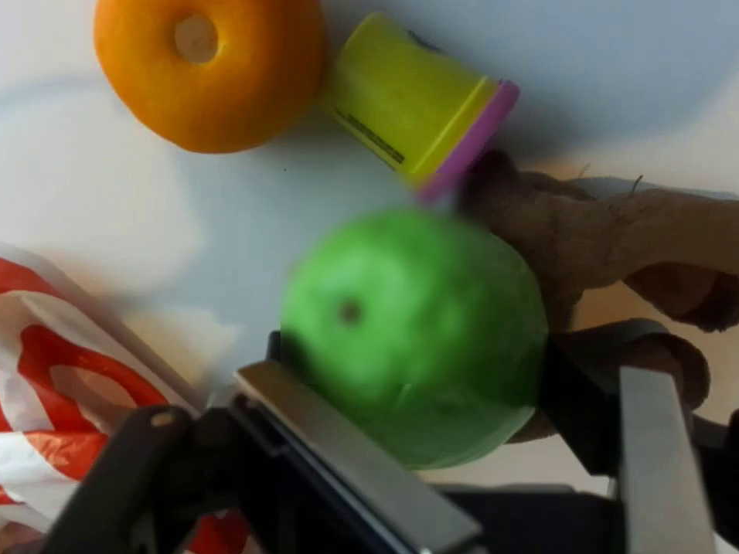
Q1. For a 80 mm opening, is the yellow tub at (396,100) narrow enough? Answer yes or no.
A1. yes

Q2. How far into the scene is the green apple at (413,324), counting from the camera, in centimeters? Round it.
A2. around 13 cm

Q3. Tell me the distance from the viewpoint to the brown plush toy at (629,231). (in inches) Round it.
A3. around 7 in

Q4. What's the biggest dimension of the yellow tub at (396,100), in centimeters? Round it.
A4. around 6 cm

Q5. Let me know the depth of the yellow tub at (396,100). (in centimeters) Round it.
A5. around 18 cm

